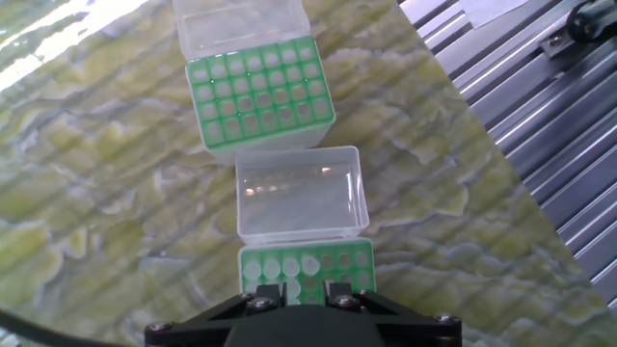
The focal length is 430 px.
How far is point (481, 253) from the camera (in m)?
0.554
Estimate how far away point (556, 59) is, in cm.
58.2
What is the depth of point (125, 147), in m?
0.519
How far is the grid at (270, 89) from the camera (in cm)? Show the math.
Physical size: about 12.1 cm
Edges: (195, 106), (324, 77)
Size in pixels = sqrt((324 - 195)^2 + (106 - 77)^2) = 132 px
Distance from the camera = focal length * physical size / size in pixels = 430 * 12.1 / 132 = 39.4 cm
